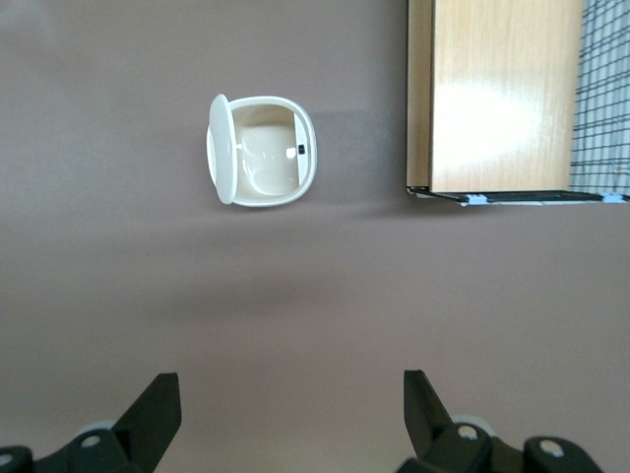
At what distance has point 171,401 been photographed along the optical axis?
0.132 metres

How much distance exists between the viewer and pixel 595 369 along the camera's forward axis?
623 mm

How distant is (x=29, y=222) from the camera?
61.9 centimetres

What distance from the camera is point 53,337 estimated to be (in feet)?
2.134

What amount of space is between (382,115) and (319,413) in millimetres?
504

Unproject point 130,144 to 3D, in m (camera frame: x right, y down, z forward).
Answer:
(-0.298, -0.146, 0.594)

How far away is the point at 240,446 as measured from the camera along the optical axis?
0.670 m

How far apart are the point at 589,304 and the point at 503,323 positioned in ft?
0.455

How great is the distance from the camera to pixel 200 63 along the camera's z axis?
0.570 m

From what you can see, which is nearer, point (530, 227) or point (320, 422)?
point (530, 227)

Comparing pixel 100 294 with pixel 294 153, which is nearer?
pixel 294 153

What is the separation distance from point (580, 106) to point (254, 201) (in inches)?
14.88

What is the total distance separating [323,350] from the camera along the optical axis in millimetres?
636

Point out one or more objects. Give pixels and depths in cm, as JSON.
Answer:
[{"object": "trash can", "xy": [260, 150], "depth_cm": 58.3}, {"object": "wooden box", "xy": [498, 96], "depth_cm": 41.1}]

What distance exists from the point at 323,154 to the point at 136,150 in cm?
29.5

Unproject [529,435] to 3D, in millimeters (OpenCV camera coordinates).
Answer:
(360, 340, 645)

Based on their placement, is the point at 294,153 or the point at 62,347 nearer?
the point at 294,153

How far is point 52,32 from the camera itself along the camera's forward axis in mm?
571
